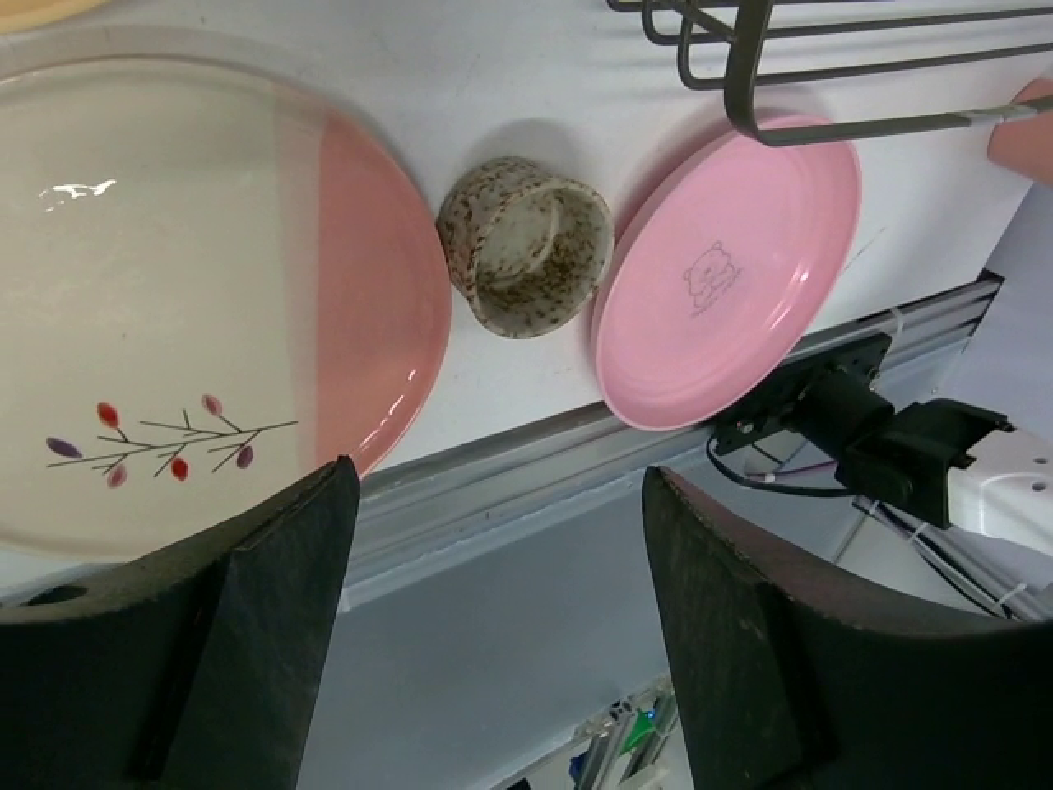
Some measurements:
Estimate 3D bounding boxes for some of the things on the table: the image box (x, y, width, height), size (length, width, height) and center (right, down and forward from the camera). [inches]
1. speckled ceramic cup: [438, 158, 176, 181]; [2.7, 2.7, 1.5]; [-0.1, -2.6, 11.1] in

